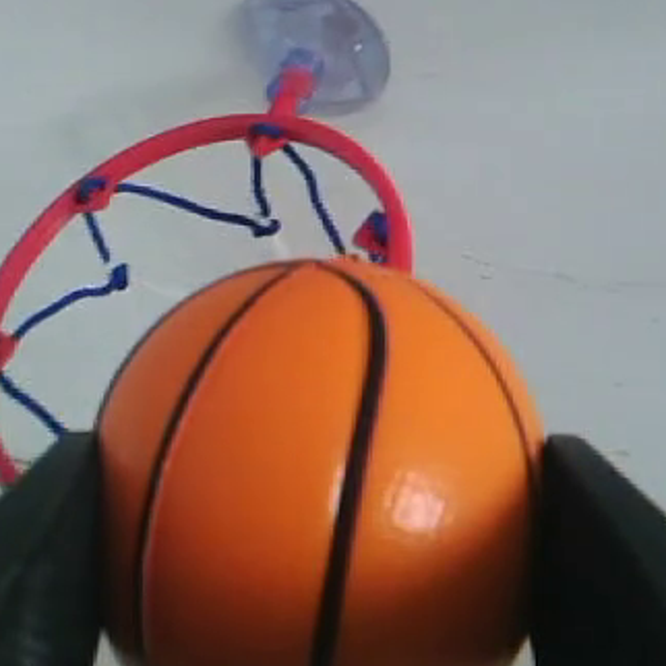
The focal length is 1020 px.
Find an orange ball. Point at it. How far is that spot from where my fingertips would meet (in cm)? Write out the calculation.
Where the fingertips would meet: at (321, 508), depth ≈ 12.0 cm
Orange ball: at (321, 433), depth ≈ 10.2 cm
Forward = object depth - fingertip depth = 10.2 - 12.0 = -1.8 cm
Right of the fingertips ≈ 0.0 cm
Down from the fingertips ≈ -1.2 cm
Total distance = sqrt(forward^2 + right^2 + down^2) = sqrt((-1.8)^2 + 0.0^2 + (-1.2)^2) = 2.2 cm
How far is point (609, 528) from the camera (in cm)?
9.4
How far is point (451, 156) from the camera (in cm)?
26.3
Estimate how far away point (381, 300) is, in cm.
11.4
